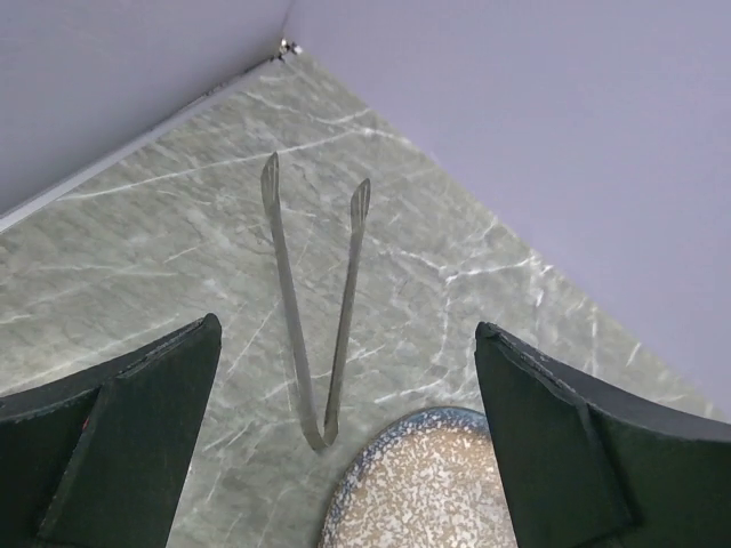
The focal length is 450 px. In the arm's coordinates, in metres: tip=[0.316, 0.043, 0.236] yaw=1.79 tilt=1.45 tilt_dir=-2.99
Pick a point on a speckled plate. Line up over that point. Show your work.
Speckled plate: pixel (423, 485)
Where the gripper would land: (208, 445)
Gap right in the picture ≈ 0.179 m
Gap up in the picture ≈ -0.016 m
Picture right, in the arm's axes = (cos(yaw), sin(yaw)) = (cos(1.79), sin(1.79)) = (-0.217, 0.976)
Picture up, in the arm's axes = (-sin(yaw), cos(yaw)) = (-0.976, -0.217)
Move = gap right × picture right + gap up × picture up = 0.179 × (-0.217, 0.976) + (-0.016) × (-0.976, -0.217) = (-0.023, 0.178) m
Goal = tip + move = (0.316, 0.043) + (-0.023, 0.178) = (0.293, 0.221) m
Distance to move = √((-0.023)² + 0.178²) = 0.179 m
Lined up before the move (within 0.02 m)? 0.179 ≥ 0.02, so no
